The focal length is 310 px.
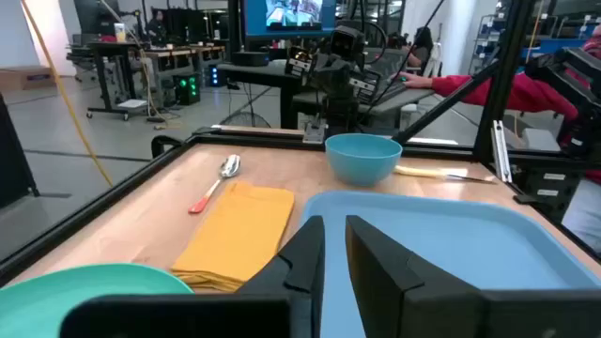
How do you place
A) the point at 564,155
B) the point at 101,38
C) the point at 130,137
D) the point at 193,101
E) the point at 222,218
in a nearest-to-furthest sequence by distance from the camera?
the point at 222,218 → the point at 564,155 → the point at 130,137 → the point at 101,38 → the point at 193,101

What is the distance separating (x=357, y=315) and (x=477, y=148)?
0.614 meters

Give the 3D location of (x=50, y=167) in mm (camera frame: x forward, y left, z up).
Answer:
(2882, 2419, 49)

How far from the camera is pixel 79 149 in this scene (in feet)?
10.533

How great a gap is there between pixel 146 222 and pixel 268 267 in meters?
0.476

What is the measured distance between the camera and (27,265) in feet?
1.242

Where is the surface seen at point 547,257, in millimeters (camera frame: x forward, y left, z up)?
(405, -329, -114)

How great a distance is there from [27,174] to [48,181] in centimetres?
31.1

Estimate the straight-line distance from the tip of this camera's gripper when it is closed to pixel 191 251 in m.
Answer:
0.345

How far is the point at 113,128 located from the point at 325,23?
343.9 centimetres

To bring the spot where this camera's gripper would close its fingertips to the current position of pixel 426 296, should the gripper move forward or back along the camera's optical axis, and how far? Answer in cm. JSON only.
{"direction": "back", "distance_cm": 5.6}

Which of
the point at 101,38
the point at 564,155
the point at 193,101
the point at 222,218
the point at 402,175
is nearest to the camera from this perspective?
the point at 222,218

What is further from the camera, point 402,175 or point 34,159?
point 34,159

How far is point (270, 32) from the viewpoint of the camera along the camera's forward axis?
1.336 meters

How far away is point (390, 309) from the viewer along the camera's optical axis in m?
0.065

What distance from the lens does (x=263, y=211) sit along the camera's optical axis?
0.497 meters

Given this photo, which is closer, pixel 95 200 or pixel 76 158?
pixel 95 200

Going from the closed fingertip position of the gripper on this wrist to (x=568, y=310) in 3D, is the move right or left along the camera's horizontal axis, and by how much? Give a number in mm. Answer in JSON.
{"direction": "right", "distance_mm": 21}

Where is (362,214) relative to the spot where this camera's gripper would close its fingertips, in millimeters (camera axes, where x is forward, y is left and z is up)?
(401, -89, -51)

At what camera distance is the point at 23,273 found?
36.8 centimetres

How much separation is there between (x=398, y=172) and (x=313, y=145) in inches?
9.02

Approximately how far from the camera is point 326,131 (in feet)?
2.672

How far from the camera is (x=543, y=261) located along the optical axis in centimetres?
40.6

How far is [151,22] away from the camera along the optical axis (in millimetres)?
4291

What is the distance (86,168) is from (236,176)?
9.725ft

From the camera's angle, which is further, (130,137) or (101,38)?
(101,38)

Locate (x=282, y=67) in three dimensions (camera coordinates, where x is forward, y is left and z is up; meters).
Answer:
(1.351, 0.092, 0.469)
